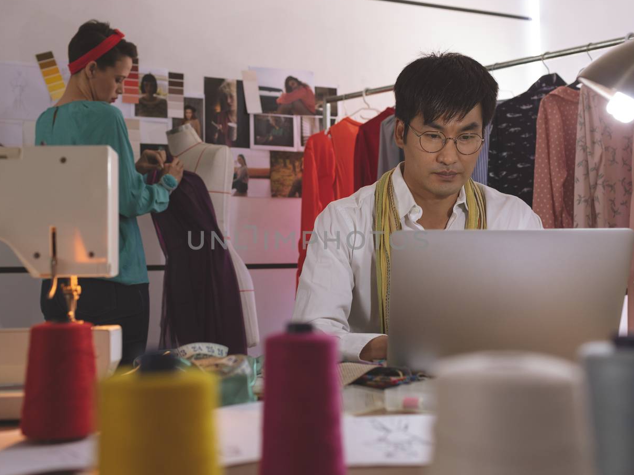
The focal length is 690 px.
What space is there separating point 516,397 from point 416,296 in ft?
2.32

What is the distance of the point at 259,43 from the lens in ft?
10.9

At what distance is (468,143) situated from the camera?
1982 mm

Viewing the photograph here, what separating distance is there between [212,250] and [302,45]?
126 centimetres

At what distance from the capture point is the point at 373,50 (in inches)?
141

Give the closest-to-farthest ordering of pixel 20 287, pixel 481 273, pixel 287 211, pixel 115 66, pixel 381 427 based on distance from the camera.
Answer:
pixel 381 427 < pixel 481 273 < pixel 115 66 < pixel 20 287 < pixel 287 211

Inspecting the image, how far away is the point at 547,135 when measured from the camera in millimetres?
2955

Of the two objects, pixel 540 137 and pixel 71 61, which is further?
pixel 540 137

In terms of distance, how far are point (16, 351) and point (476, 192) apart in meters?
1.45

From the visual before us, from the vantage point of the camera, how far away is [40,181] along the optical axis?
1072mm

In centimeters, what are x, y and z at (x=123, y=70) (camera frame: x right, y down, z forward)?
(-68, -58, 241)

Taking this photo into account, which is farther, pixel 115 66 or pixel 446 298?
pixel 115 66

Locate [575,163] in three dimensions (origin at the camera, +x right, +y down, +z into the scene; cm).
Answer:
(107, -31, 289)

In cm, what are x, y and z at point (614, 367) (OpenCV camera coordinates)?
(20, 9, 47)

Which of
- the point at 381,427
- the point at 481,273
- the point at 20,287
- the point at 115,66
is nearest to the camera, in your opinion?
the point at 381,427

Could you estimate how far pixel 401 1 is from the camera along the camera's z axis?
367 centimetres

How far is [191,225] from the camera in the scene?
2774 millimetres

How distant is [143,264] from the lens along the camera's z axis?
246 centimetres

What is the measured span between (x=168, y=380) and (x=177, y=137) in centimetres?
273

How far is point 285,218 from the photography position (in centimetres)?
340

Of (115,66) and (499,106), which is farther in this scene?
(499,106)

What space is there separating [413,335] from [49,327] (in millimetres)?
587

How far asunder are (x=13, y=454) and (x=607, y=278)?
871mm
